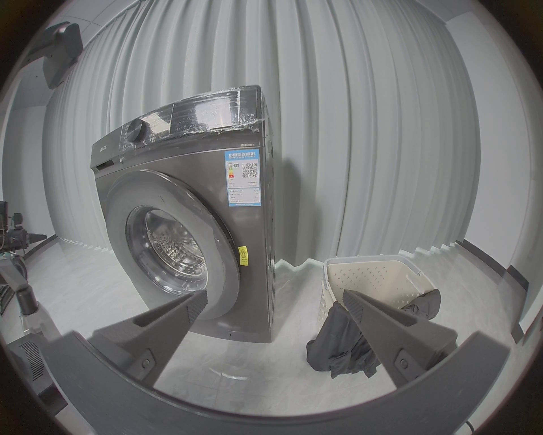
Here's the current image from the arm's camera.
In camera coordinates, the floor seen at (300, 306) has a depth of 27.0 inches.
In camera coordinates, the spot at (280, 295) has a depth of 30.3 inches.
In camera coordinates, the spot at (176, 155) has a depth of 10.2 inches.
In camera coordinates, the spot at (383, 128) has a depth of 27.0 inches.
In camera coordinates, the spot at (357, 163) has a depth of 30.3 inches.
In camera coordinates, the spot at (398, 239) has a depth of 34.9 inches.
